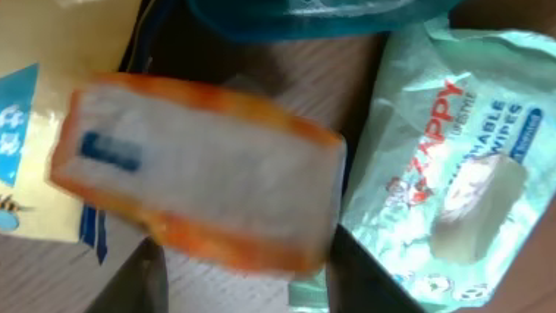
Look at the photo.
### For alignment with the pale green wipes pack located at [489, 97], what lateral step should the arm take? Roughly is fine. Tell me briefly.
About 77 mm right, I think.

### How far does the TCP still need to travel forward to reach the level of the pale green wipes pack? Roughly is fine. Tell me briefly.
It's 58 mm.

### Which way, up or down in the wrist camera picture, should the jaws move so they point straight at the pale green wipes pack? Tell me briefly.
That's a move up.

